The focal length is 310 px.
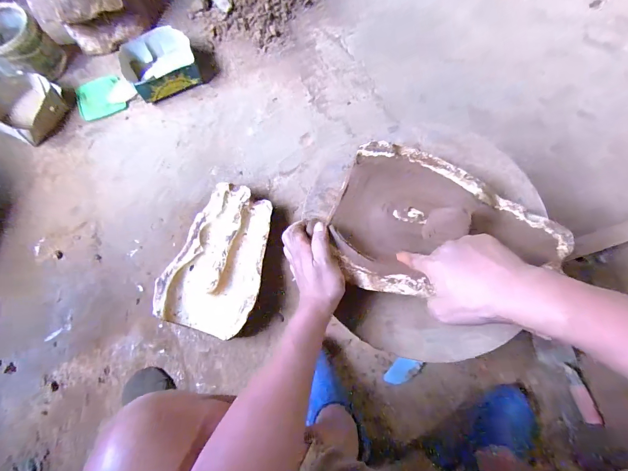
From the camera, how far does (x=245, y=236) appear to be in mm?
755

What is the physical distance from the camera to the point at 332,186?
0.53 m

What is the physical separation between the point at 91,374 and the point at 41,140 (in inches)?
25.81

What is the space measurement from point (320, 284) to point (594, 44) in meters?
1.30

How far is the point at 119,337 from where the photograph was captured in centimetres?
72.6

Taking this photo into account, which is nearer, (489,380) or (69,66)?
(489,380)

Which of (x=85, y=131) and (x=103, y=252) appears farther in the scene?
(x=85, y=131)

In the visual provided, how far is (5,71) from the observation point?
0.84 metres

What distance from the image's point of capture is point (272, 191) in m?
0.82

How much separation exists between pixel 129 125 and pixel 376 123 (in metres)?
0.72

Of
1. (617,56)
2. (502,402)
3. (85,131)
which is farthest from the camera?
(617,56)

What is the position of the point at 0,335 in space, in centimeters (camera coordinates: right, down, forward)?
(-73.7, 23.4, 72.0)

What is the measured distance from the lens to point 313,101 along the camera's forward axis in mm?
916

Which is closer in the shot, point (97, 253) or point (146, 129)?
point (97, 253)

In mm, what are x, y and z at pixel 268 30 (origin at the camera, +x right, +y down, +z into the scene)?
(-141, -639, 953)

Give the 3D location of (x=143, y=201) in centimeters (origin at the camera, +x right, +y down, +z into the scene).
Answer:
(-47.2, -9.5, 84.9)

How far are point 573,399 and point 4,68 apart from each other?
1635mm

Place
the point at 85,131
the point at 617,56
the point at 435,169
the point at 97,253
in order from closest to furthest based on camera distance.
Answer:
the point at 435,169
the point at 97,253
the point at 85,131
the point at 617,56

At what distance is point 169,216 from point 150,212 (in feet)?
0.19

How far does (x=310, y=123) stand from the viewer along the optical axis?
2.998ft

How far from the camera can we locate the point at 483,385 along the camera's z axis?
0.70m

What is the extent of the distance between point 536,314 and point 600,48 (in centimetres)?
123.7

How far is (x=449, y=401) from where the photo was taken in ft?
2.31
